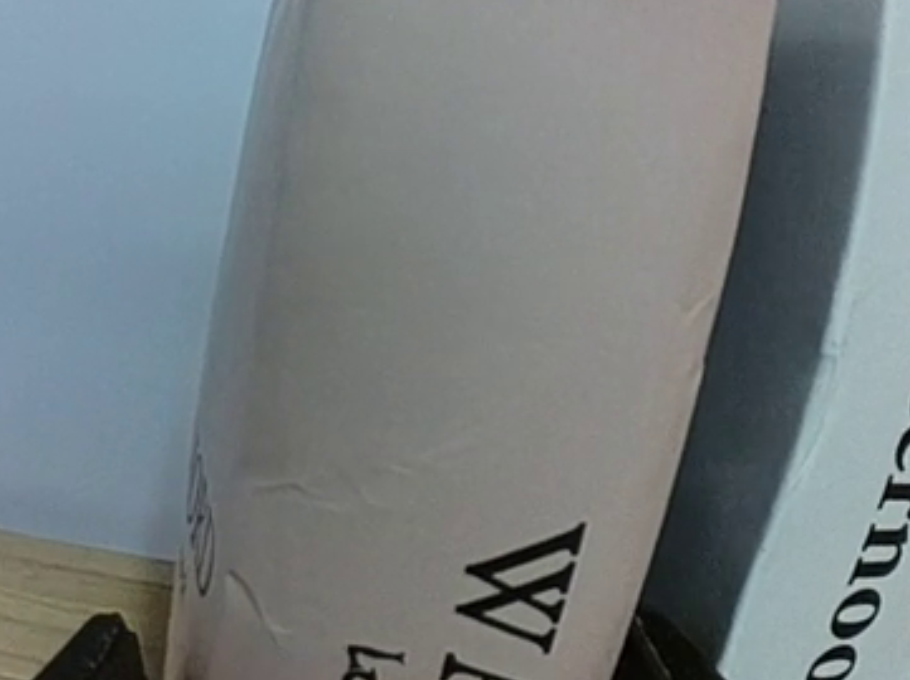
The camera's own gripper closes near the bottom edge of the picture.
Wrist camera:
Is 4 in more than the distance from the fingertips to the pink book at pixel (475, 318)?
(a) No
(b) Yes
(b) Yes
